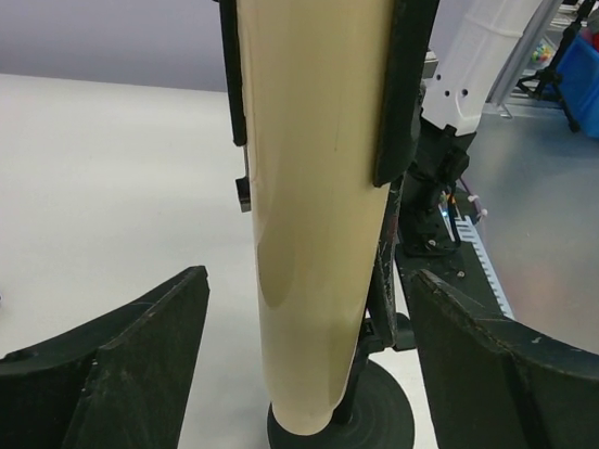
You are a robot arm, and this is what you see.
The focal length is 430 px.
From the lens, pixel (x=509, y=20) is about 414 mm away.
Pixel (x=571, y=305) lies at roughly 528 mm from the camera.
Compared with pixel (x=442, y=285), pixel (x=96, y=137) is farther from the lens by 495 mm.
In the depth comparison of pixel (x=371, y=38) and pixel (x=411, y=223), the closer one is pixel (x=371, y=38).
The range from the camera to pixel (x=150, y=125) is 655 mm.
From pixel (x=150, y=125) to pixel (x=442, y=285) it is 621 mm.
